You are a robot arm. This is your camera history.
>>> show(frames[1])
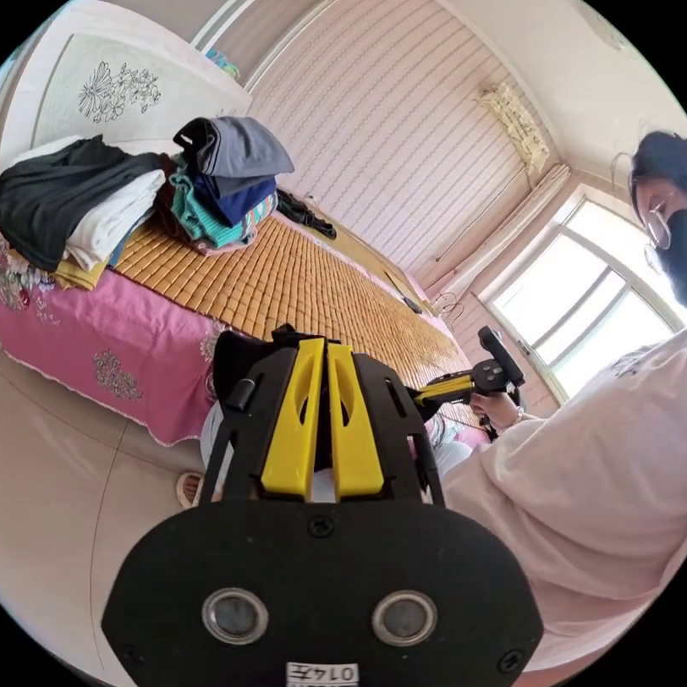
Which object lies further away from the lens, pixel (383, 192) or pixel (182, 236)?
Pixel (383, 192)
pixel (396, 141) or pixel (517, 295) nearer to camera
Pixel (396, 141)
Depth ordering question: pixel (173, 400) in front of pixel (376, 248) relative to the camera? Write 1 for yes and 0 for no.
1
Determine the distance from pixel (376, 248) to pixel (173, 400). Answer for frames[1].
About 2.37m
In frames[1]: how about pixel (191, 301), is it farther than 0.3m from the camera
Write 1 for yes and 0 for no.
1
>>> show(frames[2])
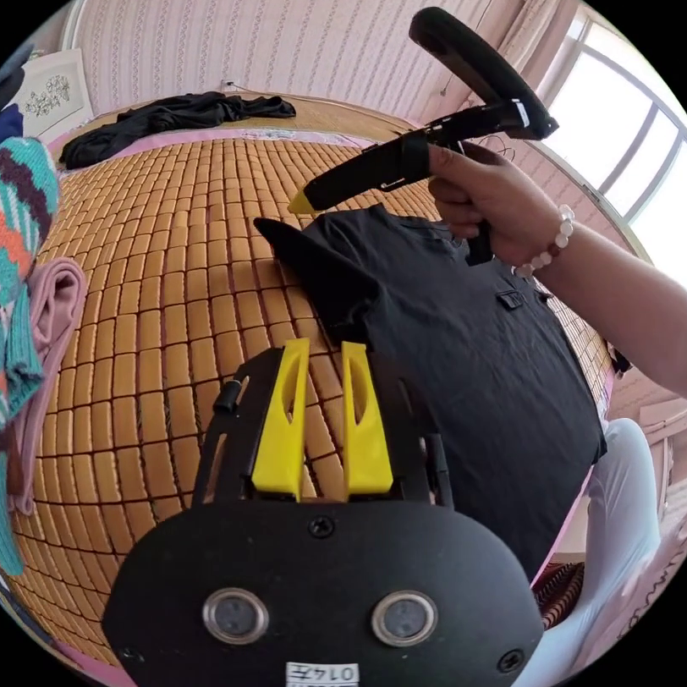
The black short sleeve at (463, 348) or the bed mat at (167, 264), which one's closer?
The bed mat
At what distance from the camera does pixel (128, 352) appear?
About 0.15m
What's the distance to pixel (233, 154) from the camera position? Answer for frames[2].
About 0.35m
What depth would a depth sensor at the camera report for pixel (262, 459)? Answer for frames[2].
About 0.06m
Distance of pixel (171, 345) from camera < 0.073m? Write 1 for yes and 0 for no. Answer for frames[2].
0
